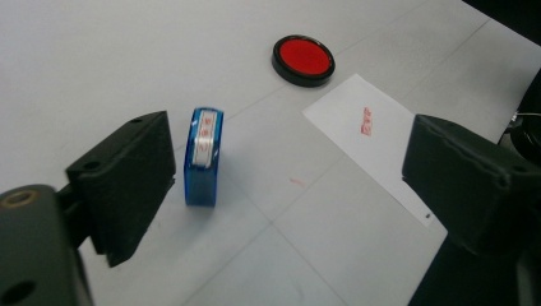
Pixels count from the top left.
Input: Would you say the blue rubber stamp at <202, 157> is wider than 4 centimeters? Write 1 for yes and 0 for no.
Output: 0
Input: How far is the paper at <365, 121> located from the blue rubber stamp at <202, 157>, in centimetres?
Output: approximately 18.4 centimeters
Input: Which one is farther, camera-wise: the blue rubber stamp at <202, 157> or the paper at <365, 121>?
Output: the paper
